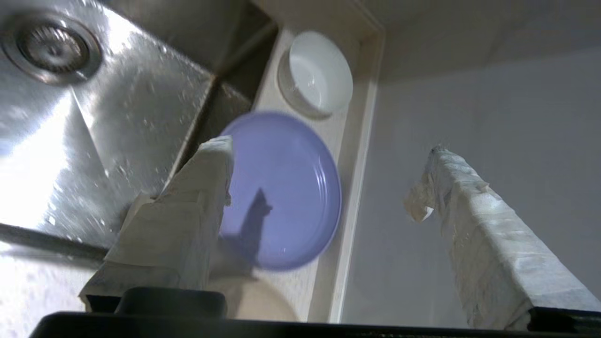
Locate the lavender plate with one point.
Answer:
(281,188)

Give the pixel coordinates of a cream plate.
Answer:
[256,300]

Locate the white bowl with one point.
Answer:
(319,75)

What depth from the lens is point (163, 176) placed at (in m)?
0.52
